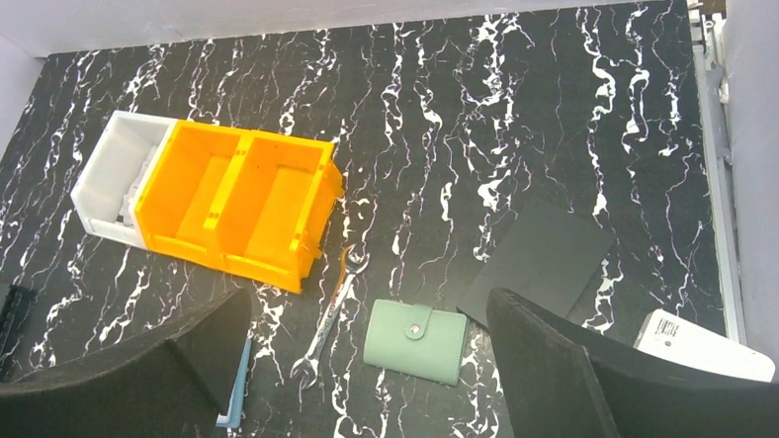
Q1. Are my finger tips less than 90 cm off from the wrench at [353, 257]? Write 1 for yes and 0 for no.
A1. 1

